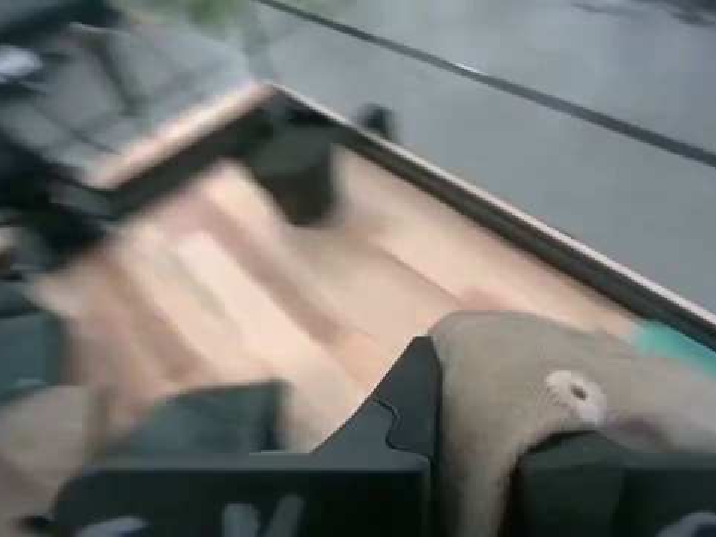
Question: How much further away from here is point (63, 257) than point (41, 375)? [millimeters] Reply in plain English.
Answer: The depth of point (63, 257) exceeds that of point (41, 375) by 190 mm.

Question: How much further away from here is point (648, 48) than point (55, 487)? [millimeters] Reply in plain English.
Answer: The depth of point (648, 48) exceeds that of point (55, 487) by 1741 mm.

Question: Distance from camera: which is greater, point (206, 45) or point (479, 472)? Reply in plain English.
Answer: Of point (206, 45) and point (479, 472), the more remote from the camera is point (206, 45).

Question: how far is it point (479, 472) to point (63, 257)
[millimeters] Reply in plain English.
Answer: The vector from point (479, 472) to point (63, 257) has a length of 702 mm.

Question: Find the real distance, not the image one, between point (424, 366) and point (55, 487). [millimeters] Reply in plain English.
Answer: Going straight from point (424, 366) to point (55, 487) covers 467 mm.

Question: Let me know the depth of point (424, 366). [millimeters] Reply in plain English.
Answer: The distance between the camera and point (424, 366) comes out to 86 mm.

